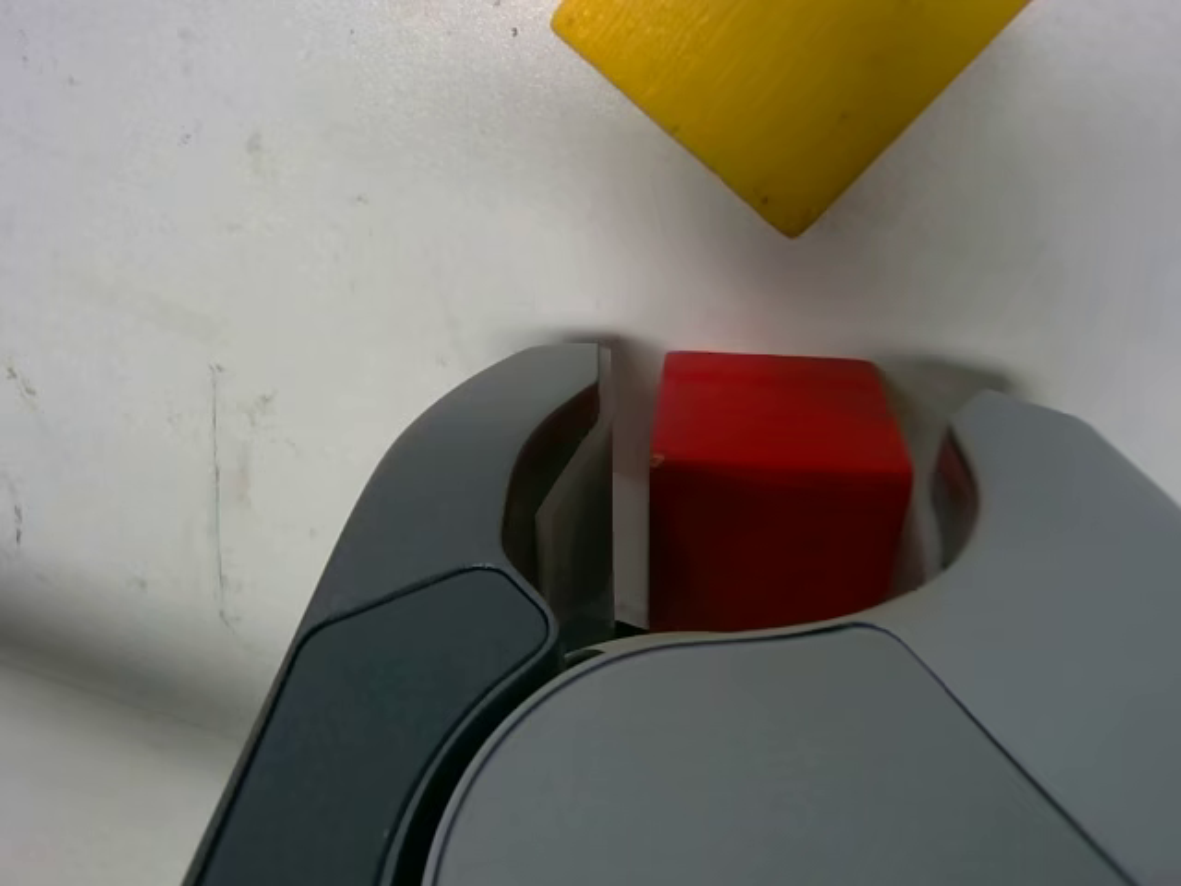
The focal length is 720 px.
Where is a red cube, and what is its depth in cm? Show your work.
Position in the image: (779, 486)
Opposite edges: (650, 491), (910, 491)
Span in the image = 910 - 650 = 260 px
Physical span ≈ 3.8 cm
Depth = focal length * physical span / span in the image = 720 * 3.8 / 260 = 10.5 cm
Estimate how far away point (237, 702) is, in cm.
23.1
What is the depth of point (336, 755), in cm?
6.1
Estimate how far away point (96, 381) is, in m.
0.17
